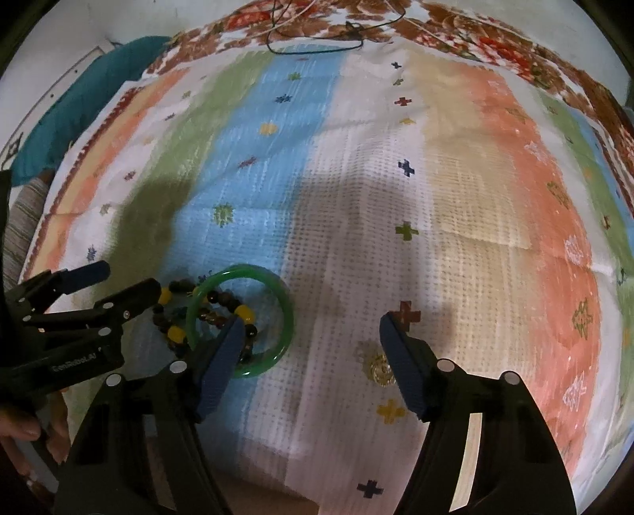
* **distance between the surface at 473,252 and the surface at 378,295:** 77 millimeters.
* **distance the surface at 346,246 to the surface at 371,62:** 304 millimeters.
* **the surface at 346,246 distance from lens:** 160 millimeters.
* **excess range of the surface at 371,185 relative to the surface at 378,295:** 27 millimeters.
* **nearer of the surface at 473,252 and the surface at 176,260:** The surface at 473,252.
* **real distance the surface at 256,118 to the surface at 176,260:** 176 millimeters.
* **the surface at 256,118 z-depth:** 235 millimeters.
